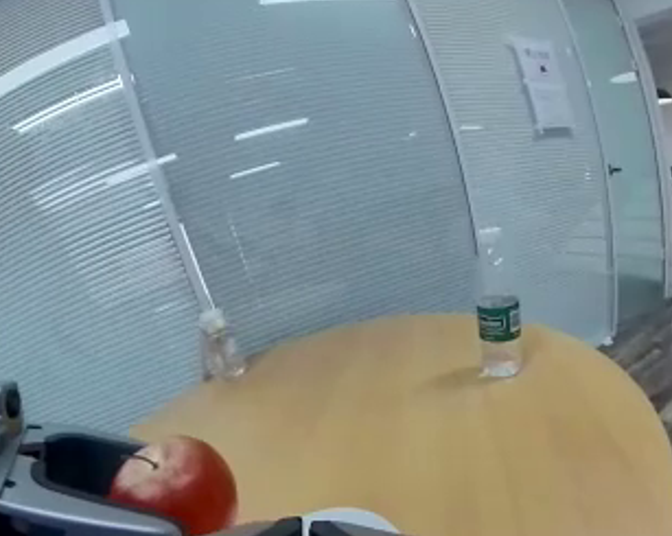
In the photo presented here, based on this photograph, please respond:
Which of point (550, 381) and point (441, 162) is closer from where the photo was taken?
point (550, 381)

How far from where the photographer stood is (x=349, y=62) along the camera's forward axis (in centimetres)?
115.4

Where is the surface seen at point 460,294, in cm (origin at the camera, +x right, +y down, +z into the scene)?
(50.9, 9.3, 132.5)

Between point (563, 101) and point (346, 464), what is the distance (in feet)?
6.52

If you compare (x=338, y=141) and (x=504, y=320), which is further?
(x=338, y=141)

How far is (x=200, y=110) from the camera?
3.274ft

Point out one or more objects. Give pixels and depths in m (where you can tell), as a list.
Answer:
- plate (346, 515)
- apple (178, 486): 0.138 m

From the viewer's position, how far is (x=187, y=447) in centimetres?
16.3

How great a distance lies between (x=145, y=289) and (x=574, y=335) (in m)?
2.04

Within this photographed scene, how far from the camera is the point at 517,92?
55.88 inches

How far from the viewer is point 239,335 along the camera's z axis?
3.440 feet

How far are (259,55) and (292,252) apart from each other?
26.57 inches

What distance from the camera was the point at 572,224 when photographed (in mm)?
1561

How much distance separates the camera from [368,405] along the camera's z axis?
49.8 cm

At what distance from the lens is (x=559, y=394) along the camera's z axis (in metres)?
0.39

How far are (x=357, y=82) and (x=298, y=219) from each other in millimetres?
547

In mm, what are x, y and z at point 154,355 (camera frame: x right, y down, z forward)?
(-588, 261, 946)

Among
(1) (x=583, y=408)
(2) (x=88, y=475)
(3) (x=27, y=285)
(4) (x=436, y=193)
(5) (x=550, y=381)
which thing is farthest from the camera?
(4) (x=436, y=193)
